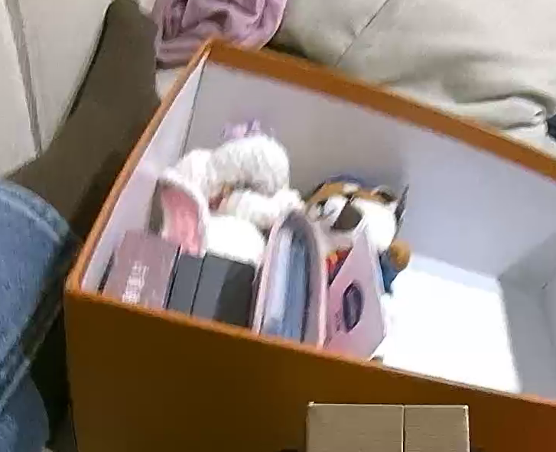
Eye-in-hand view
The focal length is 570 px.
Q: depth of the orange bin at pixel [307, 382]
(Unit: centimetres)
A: 17.8 centimetres
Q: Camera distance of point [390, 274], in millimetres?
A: 312 millimetres
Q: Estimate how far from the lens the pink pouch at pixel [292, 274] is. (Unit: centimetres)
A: 22.3 centimetres
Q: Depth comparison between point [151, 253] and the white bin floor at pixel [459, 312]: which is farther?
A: the white bin floor at pixel [459, 312]
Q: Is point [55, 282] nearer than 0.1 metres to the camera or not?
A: no
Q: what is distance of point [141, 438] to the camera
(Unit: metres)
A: 0.212 metres
